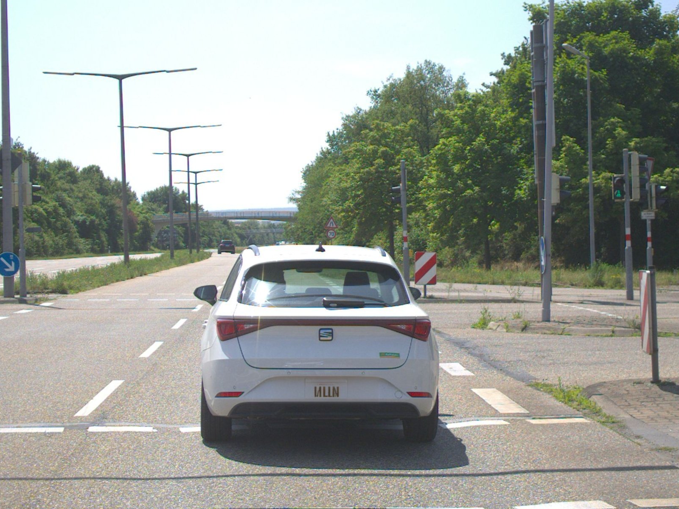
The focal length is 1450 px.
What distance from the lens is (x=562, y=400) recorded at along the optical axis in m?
13.4

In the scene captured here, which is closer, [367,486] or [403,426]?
[367,486]

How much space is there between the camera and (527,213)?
5956cm

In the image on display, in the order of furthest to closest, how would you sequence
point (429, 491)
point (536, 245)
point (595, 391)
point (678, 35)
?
1. point (536, 245)
2. point (678, 35)
3. point (595, 391)
4. point (429, 491)

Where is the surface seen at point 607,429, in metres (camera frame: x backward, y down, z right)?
(-11.43, 1.36, 2.10)

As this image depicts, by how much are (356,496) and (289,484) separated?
1.68ft

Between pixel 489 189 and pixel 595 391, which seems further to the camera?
pixel 489 189

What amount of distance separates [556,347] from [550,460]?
9833 millimetres

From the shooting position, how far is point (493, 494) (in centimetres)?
871

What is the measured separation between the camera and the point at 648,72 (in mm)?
55831

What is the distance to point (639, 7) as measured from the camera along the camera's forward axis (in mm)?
57942

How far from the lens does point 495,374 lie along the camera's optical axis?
15.8 m

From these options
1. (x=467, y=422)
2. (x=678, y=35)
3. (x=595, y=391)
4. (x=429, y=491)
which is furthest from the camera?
(x=678, y=35)

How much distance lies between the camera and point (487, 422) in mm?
11829

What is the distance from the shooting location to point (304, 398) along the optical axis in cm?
960

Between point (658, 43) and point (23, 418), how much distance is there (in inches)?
1925

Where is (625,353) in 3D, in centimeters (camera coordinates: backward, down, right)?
(-1868, 126, 366)

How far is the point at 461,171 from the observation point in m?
59.4

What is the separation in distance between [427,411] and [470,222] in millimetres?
50455

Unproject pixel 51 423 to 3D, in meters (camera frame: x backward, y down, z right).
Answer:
(-11.75, 1.36, -2.33)

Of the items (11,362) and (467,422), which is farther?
(11,362)

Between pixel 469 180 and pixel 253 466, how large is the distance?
1973 inches

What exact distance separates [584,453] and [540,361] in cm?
743
